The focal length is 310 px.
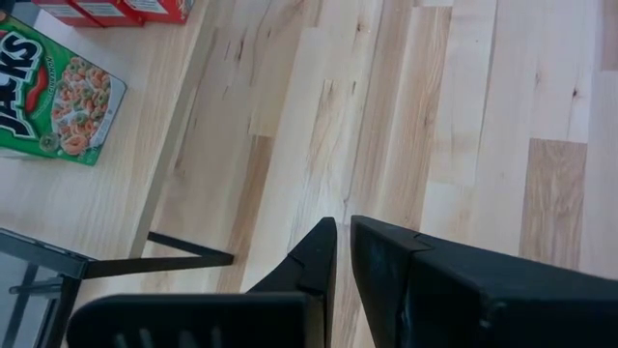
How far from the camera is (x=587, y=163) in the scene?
0.937 ft

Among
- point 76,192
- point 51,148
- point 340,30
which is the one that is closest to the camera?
point 51,148

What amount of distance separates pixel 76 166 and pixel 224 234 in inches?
6.49

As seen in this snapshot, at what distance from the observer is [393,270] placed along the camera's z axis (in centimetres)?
6.5

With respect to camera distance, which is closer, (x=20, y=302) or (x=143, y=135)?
(x=143, y=135)

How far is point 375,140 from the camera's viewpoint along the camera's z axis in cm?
34.4

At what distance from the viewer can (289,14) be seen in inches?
16.18

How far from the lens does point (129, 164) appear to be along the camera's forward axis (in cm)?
23.5

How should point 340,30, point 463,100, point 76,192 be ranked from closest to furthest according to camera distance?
point 76,192 → point 463,100 → point 340,30

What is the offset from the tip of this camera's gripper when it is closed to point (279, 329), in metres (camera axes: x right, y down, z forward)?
(-0.014, -0.002, -0.074)

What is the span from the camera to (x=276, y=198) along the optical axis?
359 mm

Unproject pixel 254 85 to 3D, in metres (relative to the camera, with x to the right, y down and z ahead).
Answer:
(-0.074, -0.117, 0.401)

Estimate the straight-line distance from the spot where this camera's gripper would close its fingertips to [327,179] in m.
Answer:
0.240

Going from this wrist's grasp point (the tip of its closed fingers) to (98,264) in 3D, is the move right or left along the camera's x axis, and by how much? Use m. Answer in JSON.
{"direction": "left", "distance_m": 0.144}

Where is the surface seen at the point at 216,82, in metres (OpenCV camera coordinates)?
(-0.128, -0.126, 0.418)

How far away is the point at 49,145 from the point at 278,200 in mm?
209

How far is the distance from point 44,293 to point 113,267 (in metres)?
0.300

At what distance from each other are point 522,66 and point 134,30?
1.227ft

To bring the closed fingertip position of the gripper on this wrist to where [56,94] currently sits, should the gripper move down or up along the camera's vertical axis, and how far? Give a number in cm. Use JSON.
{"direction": "up", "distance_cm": 7.4}

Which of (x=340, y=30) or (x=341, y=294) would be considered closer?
(x=341, y=294)

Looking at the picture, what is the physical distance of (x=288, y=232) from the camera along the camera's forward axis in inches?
13.67

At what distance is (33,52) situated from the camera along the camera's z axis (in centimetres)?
19.0

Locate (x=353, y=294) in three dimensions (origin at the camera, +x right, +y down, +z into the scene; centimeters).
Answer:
(4.2, 11.9, 31.5)

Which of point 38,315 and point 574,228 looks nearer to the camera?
point 574,228

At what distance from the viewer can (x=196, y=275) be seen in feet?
1.196

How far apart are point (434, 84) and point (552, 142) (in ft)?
0.416

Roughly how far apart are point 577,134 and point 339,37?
0.889 ft
